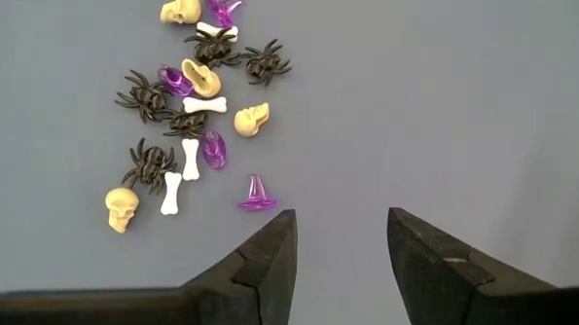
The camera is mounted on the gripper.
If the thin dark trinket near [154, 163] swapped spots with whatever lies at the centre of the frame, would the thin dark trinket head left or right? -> right
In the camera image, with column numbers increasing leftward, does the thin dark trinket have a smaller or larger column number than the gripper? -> larger
